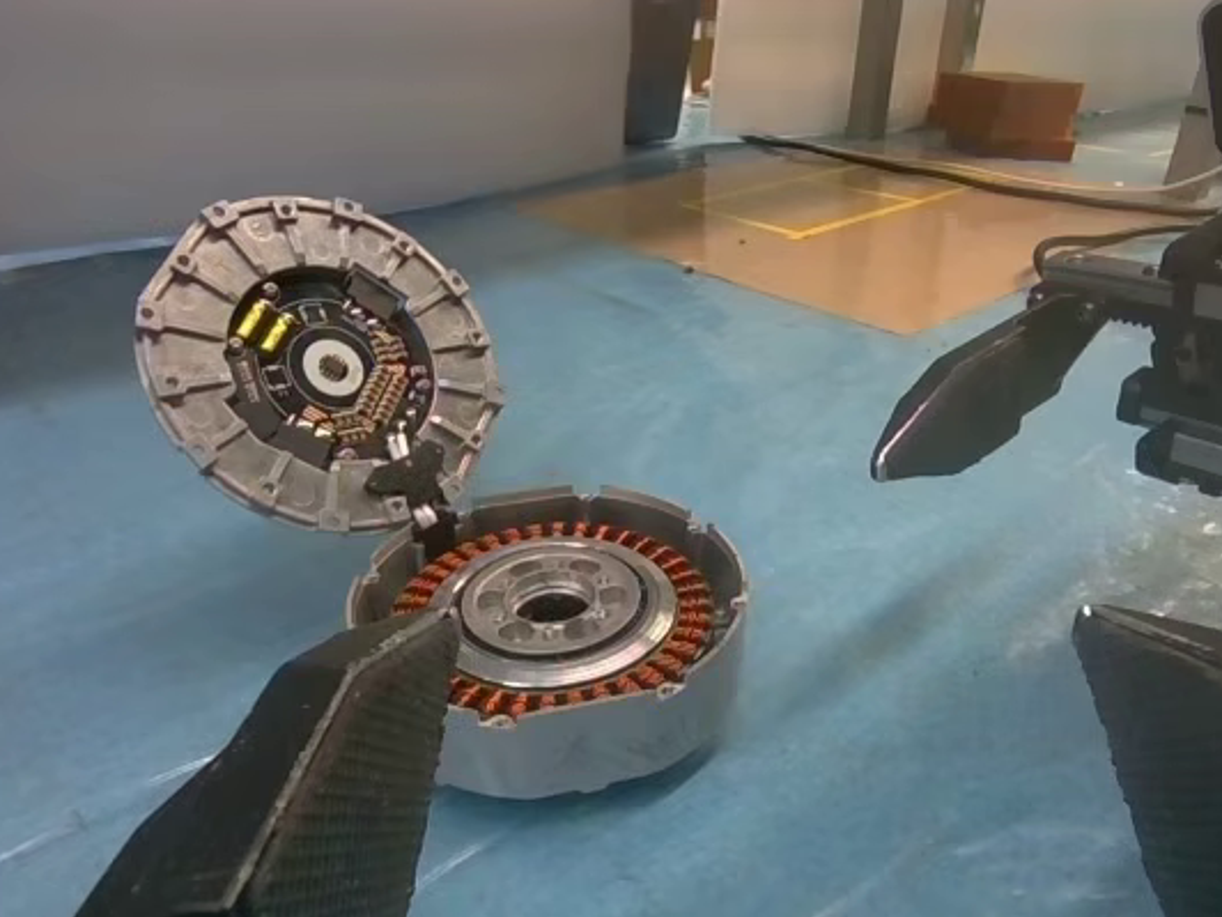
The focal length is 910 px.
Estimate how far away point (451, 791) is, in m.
0.20
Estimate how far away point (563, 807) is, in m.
0.20
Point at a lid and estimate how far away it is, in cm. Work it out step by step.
Location: (313, 352)
Edges: (161, 267), (473, 461)
Apparent size = √((473 − 161)² + (461 − 267)²) = 367 px
Real size ≈ 8.7 cm
Distance from the camera = focal length × real size / apparent size = 910 × 8.7 / 367 = 21.6 cm
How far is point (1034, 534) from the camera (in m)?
0.30
